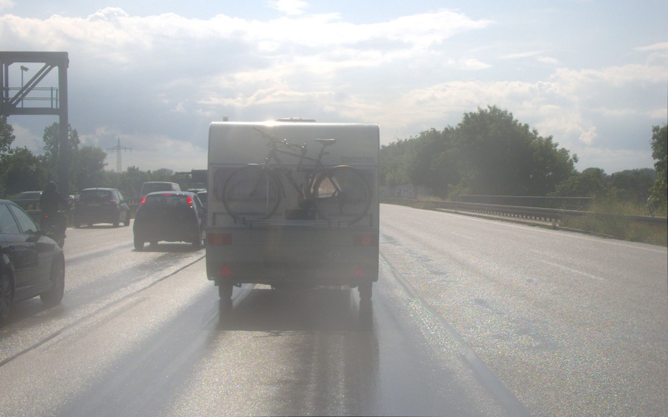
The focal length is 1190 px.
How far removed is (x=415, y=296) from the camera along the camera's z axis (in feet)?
56.1

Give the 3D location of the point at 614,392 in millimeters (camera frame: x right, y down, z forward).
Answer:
(2076, 1376, 8756)

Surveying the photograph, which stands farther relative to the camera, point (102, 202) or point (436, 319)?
point (102, 202)

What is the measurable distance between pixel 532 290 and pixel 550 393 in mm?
9617

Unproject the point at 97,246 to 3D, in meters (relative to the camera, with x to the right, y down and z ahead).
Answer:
(-6.01, 1.08, 30.64)

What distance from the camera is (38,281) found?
46.3ft

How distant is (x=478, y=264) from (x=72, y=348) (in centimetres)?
1482

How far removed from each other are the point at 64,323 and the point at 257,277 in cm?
245

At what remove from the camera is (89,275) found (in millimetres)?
20596

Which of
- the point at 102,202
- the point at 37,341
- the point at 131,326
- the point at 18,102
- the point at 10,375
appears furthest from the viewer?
the point at 18,102

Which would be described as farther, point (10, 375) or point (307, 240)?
point (307, 240)

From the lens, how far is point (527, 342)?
12246mm

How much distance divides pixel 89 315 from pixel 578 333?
5.77 metres

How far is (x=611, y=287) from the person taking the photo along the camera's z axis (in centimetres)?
1901

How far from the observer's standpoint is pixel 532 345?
11488 millimetres

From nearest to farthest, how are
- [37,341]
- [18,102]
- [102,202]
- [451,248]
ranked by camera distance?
[37,341] → [451,248] → [102,202] → [18,102]

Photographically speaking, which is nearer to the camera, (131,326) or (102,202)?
(131,326)

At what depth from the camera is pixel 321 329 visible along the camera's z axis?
47.7 ft

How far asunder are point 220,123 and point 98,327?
126 inches

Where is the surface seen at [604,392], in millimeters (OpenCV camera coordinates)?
(2059, 1414, 9016)

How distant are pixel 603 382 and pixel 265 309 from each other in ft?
19.5

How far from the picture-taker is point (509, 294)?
17673 mm

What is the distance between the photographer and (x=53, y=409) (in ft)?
27.0
